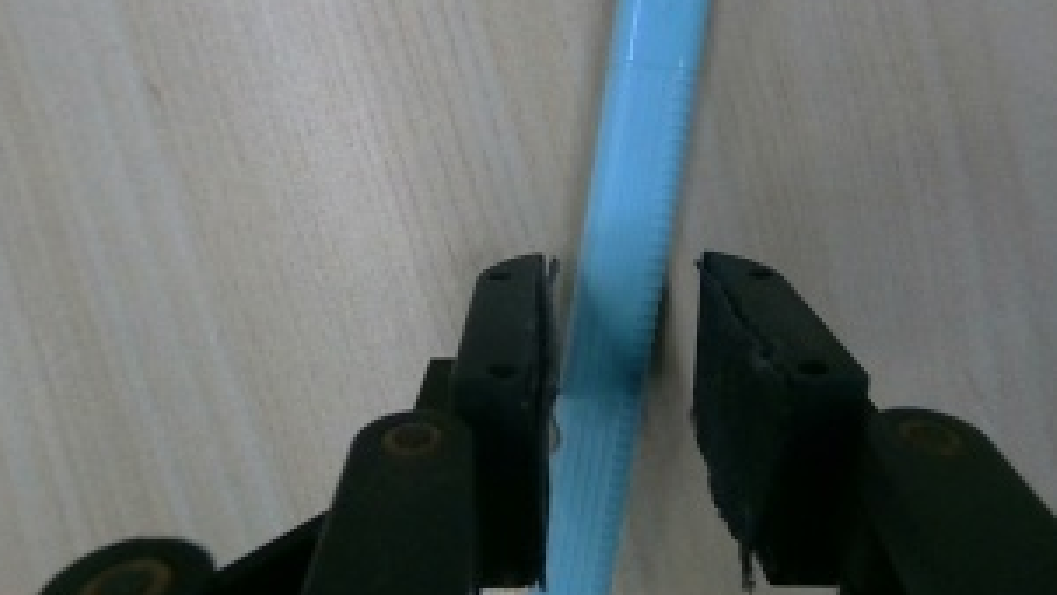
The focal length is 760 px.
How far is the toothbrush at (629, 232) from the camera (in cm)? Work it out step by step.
Actual size ≈ 1.1 cm
Edges: (587, 226), (670, 239)
Size in pixels = √((670 - 587)² + (239 - 226)²) = 84 px
Depth = focal length · actual size / size in pixels = 760 · 1.1 / 84 = 10.0 cm
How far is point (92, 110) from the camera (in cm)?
11.4
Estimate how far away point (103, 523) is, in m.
0.121
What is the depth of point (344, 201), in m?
0.115
